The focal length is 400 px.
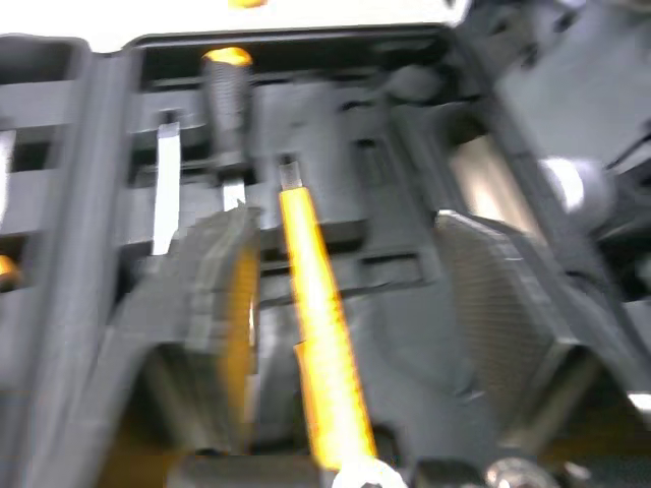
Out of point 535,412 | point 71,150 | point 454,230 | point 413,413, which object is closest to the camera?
point 535,412

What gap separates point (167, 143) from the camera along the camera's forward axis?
0.610ft

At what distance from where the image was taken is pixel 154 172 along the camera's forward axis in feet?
0.60

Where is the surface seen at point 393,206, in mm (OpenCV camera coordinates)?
(31, -17, 183)

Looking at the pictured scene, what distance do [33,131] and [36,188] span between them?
3.6 cm

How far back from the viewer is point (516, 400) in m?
0.07

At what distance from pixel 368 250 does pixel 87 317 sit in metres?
0.11

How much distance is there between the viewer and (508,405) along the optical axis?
7.0 cm

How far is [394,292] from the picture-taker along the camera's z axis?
161 millimetres

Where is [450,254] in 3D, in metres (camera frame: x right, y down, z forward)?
(0.030, 0.003, 0.096)

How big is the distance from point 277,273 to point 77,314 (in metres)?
0.07

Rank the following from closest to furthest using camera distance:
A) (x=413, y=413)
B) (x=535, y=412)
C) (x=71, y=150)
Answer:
(x=535, y=412)
(x=413, y=413)
(x=71, y=150)

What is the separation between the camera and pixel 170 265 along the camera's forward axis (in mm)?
69

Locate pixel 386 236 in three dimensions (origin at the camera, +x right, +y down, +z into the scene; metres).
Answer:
(0.026, -0.003, 0.174)

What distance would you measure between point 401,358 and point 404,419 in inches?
0.82

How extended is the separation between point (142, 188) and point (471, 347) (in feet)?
0.50

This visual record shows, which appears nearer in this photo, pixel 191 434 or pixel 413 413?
pixel 191 434

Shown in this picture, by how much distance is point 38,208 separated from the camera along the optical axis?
0.554ft

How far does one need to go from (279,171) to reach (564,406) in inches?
5.90

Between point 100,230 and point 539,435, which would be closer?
point 539,435

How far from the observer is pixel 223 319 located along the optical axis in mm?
63

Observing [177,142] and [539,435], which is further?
[177,142]

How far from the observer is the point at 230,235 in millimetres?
76
